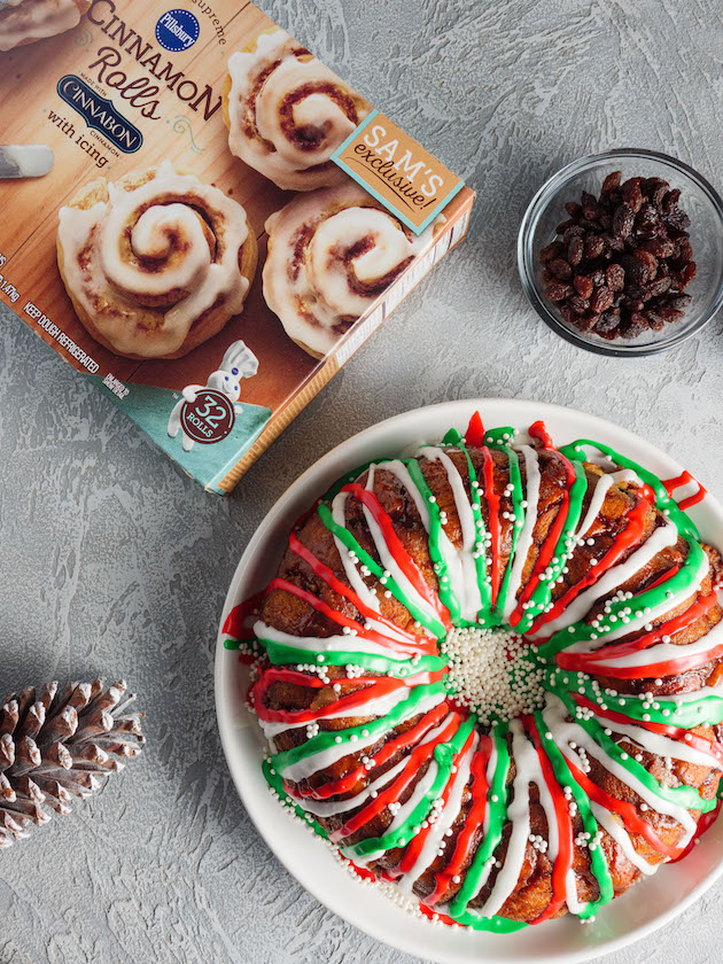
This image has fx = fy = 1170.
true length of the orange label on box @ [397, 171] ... 59 mm
